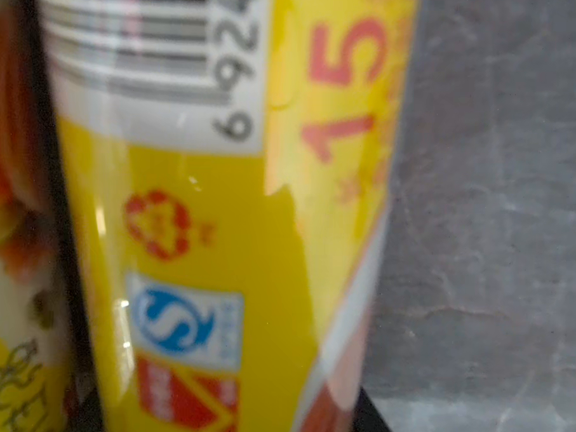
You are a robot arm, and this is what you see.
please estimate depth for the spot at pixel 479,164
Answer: 8.0 cm.
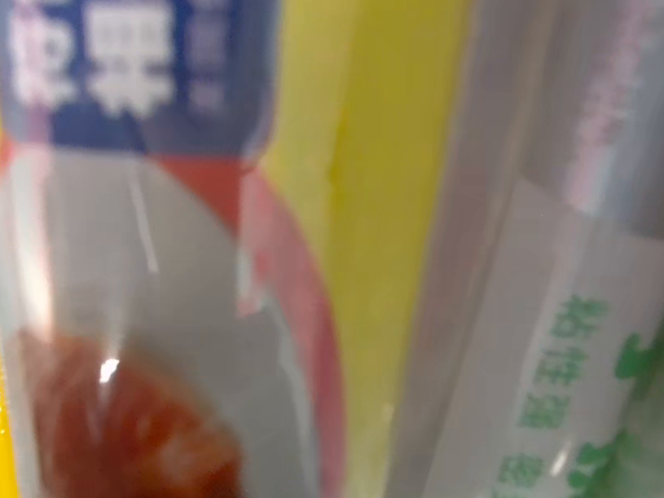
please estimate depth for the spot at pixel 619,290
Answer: 8.5 cm.
